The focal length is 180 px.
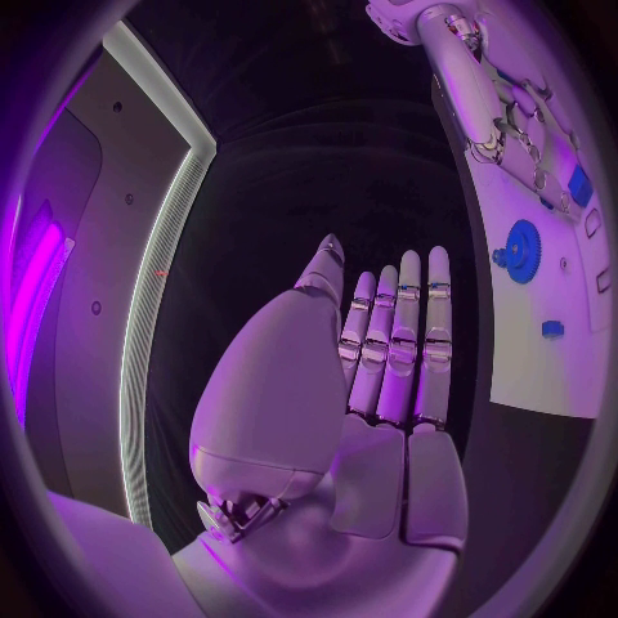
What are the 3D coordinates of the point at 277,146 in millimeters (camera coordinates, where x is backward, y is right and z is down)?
(-891, -209, -794)

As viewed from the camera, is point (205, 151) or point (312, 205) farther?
point (205, 151)

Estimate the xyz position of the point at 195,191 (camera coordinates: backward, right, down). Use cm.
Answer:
(-115.7, -97.2, -78.7)

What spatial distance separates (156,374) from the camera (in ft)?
2.85

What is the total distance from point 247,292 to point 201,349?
1.125ft

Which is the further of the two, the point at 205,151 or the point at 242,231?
the point at 205,151

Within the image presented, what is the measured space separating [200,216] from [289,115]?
842 mm

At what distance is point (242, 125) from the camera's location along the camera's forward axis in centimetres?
110.8

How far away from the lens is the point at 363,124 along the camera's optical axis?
72.0 cm

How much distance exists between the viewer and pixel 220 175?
3.461 ft

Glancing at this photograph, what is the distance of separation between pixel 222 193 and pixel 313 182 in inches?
26.10

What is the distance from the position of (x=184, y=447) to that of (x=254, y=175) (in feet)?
4.20

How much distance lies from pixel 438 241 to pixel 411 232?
102mm

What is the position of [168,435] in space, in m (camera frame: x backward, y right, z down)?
(-0.741, -0.863, 0.610)

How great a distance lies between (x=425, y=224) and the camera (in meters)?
0.53

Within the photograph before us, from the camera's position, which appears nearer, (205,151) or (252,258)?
(252,258)

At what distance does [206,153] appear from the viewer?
1.20 m

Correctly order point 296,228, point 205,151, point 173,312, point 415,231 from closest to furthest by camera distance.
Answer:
point 415,231 < point 296,228 < point 173,312 < point 205,151

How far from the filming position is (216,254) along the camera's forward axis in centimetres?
84.7

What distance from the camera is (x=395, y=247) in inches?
21.65

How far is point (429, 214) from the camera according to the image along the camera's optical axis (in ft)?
1.75

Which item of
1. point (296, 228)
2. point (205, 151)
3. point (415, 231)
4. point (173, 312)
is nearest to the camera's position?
point (415, 231)

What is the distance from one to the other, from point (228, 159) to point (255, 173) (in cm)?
45.9
